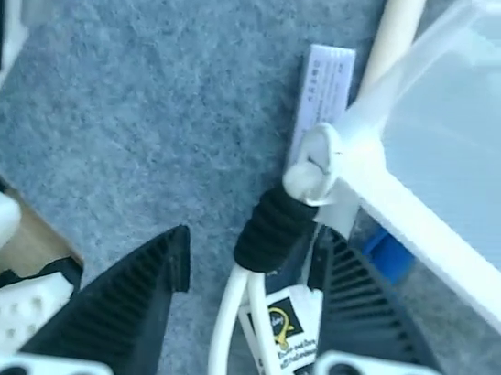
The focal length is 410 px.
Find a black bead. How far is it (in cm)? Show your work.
Location: (274, 225)
Endpoints: (250, 218), (293, 246)
Apparent size = sqrt((293 - 250)^2 + (246 - 218)^2) = 51 px
True size ≈ 1.6 cm
Distance = focal length * true size / apparent size = 410 * 1.6 / 51 = 12.9 cm
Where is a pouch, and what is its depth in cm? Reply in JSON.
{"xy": [437, 133], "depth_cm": 14.9}
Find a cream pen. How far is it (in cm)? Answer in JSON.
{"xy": [396, 5], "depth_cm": 14.4}
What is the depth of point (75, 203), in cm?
16.8
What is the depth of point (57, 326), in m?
0.084
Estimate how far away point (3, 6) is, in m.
0.078
